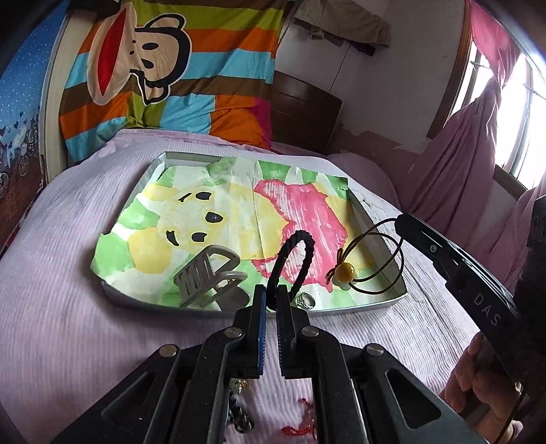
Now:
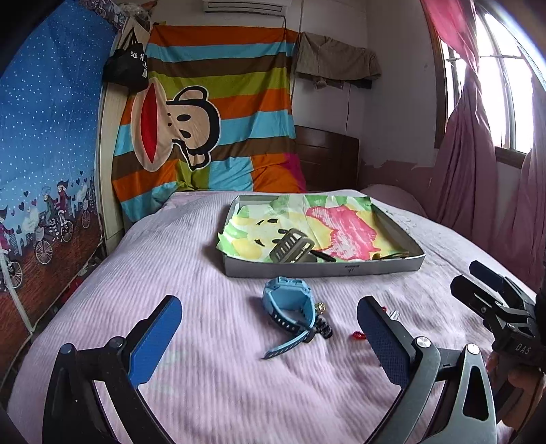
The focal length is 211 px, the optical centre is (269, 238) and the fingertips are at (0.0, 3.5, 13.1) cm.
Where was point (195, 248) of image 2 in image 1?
[71, 257]
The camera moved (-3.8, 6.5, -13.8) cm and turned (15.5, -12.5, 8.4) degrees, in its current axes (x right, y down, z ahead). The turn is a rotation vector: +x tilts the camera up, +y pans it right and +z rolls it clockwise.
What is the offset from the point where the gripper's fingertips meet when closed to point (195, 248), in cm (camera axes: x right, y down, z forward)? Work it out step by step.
Match in image 1: (71, 257)
Lens distortion: too large to triangulate
Depth by eye ≈ 28.9 cm
Right of the camera ≈ -10.8 cm
Down from the camera ≈ 1.5 cm
From the fingertips = (right, down, depth) − fingertips = (-10.8, 1.5, 28.9) − (0.0, 3.5, 13.1) = (-10.8, -2.0, 15.8) cm
If I closed now, would that point be between the fingertips? no
